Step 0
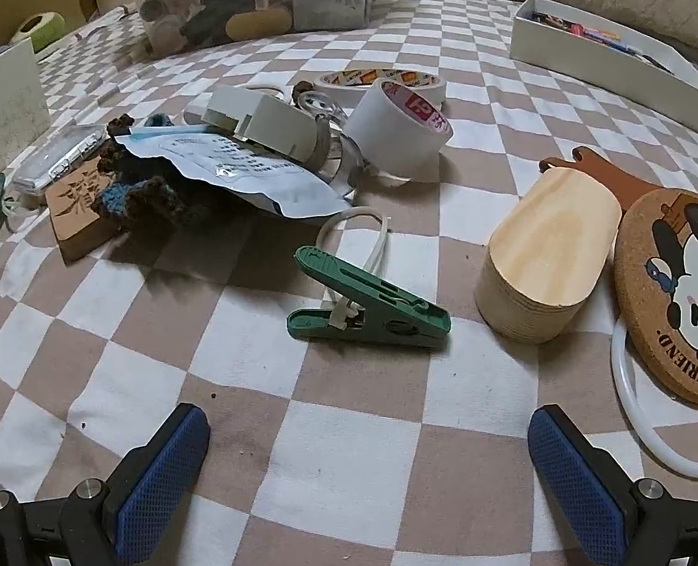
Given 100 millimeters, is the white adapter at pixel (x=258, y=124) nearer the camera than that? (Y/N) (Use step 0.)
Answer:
N
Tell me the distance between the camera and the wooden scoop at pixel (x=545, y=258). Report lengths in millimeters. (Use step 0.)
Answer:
It's 111 millimeters away.
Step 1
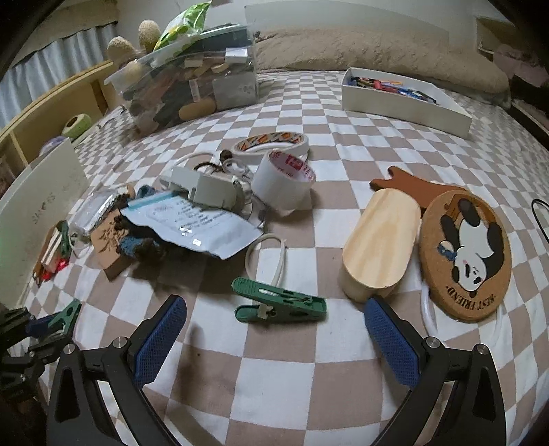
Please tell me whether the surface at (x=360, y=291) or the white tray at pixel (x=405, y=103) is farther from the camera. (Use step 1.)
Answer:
The more distant is the white tray at pixel (x=405, y=103).
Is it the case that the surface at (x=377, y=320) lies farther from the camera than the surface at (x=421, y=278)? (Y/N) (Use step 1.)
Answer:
N
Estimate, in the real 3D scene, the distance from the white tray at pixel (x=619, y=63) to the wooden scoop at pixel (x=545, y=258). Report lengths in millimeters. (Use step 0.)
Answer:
Somewhere around 343 millimeters.
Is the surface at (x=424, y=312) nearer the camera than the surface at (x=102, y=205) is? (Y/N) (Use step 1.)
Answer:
Y
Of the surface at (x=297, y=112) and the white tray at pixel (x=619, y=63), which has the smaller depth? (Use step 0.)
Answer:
The surface at (x=297, y=112).
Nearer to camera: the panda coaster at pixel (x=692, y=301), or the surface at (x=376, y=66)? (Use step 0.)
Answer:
The panda coaster at pixel (x=692, y=301) sits closer.
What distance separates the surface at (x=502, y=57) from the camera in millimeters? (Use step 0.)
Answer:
329 millimeters, roughly.
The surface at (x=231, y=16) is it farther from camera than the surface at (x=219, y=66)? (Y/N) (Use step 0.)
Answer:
Y
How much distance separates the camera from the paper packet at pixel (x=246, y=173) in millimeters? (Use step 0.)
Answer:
I'd say 133 millimeters.
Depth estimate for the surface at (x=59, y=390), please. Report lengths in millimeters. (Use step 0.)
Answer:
It's roughly 110 millimeters from the lens.
